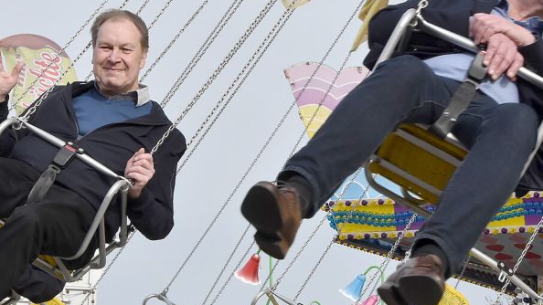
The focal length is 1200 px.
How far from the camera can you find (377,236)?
12482mm

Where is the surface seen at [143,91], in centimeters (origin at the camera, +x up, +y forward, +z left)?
(22, 443, 47)

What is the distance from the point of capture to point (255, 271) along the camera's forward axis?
36.1ft

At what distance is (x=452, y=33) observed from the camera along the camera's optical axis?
3419 millimetres

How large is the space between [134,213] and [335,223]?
8.70 metres

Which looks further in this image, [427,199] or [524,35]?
[427,199]

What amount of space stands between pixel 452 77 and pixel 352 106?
0.43 meters

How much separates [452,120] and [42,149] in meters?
1.52

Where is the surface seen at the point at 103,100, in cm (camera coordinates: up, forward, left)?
(19, 441, 62)

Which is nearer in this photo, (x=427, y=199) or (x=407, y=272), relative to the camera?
(x=407, y=272)

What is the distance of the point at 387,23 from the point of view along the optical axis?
3.48 metres

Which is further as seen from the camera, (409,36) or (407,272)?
(409,36)

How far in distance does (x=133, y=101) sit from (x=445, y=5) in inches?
53.1

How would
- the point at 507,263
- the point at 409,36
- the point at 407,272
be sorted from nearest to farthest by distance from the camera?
the point at 407,272 → the point at 409,36 → the point at 507,263

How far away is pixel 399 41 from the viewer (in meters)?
3.38

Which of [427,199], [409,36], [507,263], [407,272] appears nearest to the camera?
[407,272]

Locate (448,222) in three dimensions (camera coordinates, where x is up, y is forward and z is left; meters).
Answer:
(-0.17, 2.93, -0.43)

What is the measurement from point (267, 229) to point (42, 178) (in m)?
1.39

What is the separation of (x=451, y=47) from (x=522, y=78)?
0.23 m

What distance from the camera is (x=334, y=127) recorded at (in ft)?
10.0

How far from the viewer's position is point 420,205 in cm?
420

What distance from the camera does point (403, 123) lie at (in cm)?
341

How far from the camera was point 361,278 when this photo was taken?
12.2 metres
